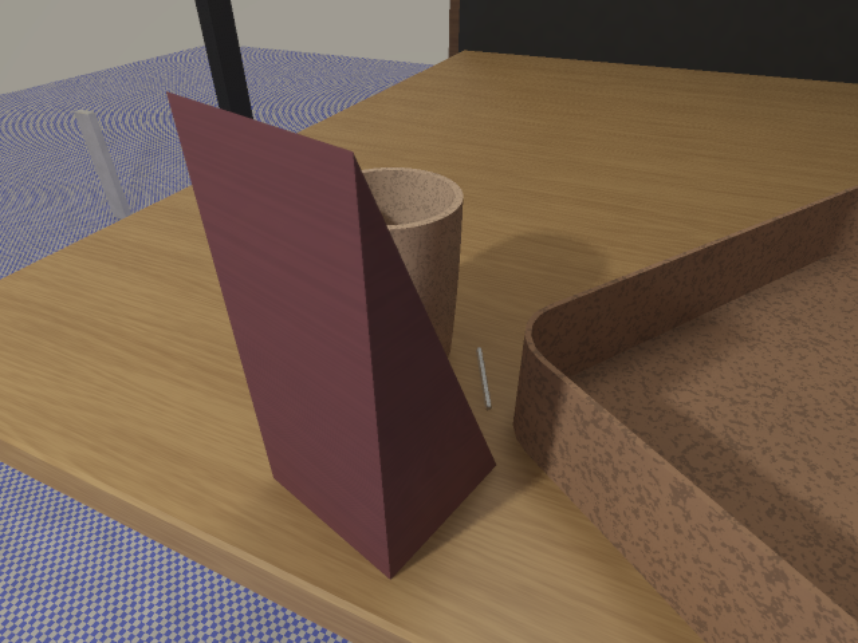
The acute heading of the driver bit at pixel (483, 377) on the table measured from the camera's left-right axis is 88 deg.
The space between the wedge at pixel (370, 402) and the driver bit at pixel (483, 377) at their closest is 24 mm.
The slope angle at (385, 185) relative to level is 90 deg.
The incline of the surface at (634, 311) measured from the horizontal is 90 deg.
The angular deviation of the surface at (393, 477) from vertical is 0 deg.
